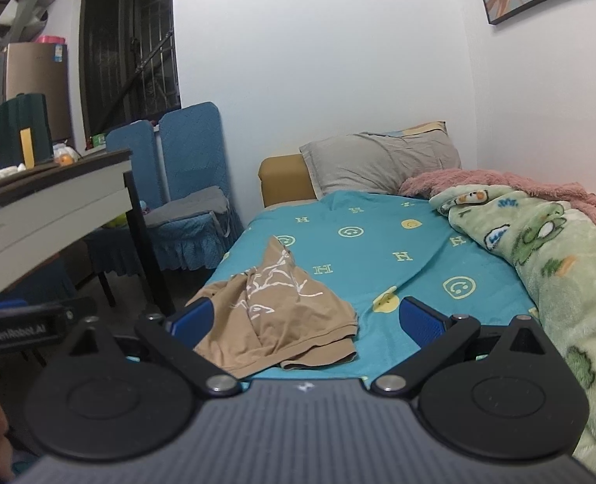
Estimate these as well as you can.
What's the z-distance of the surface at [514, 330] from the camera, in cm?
6.8 centimetres

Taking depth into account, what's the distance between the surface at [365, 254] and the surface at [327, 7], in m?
1.184 metres

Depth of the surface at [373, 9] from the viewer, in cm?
100.6 centimetres

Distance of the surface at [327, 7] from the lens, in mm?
1032 millimetres

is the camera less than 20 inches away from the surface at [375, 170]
No

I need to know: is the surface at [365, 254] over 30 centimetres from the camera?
Yes

